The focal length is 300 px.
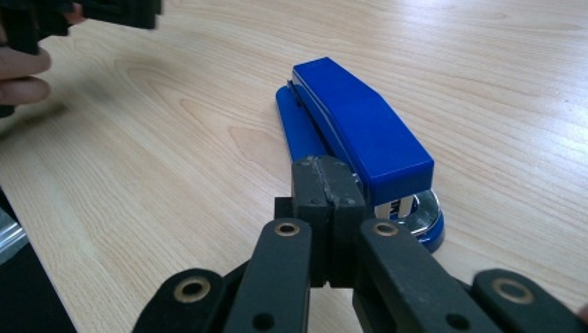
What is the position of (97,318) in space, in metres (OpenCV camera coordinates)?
(-0.088, 0.069, 0.135)

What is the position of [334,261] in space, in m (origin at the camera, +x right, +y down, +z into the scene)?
(0.011, 0.025, 0.078)

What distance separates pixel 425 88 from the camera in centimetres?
20.4

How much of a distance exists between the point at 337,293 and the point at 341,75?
0.101 meters

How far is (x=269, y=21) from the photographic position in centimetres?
30.2

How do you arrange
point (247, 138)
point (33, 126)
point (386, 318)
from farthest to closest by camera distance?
point (33, 126)
point (247, 138)
point (386, 318)

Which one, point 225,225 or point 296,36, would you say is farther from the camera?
point 296,36

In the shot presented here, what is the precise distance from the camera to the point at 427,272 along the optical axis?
0.057m

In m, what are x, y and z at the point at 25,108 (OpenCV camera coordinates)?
(-0.235, -0.050, 0.263)

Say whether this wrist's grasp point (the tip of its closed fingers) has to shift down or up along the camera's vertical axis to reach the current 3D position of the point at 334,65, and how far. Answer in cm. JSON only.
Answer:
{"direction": "up", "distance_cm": 6.1}

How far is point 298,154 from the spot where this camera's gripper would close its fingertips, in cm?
4.9

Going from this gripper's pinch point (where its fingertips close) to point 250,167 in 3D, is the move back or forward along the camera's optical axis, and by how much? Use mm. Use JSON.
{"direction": "forward", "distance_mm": 67}

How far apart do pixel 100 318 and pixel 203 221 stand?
0.200ft

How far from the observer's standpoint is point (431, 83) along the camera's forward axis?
206 millimetres

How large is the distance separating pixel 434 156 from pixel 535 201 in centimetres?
4.9

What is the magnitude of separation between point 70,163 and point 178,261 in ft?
0.409

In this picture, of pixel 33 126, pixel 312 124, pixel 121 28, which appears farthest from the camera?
pixel 121 28

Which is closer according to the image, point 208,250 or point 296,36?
point 208,250

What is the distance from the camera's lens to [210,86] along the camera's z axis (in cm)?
24.1

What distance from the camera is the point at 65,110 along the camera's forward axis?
25.1cm

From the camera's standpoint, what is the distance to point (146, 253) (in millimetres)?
153

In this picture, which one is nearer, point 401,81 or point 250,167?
point 250,167

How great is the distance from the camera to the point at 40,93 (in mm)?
222

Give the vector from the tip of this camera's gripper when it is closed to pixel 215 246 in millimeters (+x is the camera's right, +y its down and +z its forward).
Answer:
(-47, 33, 37)

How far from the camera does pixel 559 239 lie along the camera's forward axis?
0.128m

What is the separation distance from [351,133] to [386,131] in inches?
0.93

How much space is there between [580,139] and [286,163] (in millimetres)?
158
